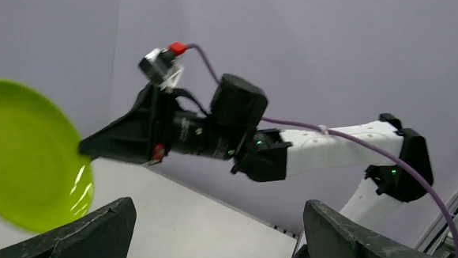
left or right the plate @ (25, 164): left
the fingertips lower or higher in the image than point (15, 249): higher
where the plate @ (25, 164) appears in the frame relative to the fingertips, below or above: above
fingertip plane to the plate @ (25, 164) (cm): 11.6
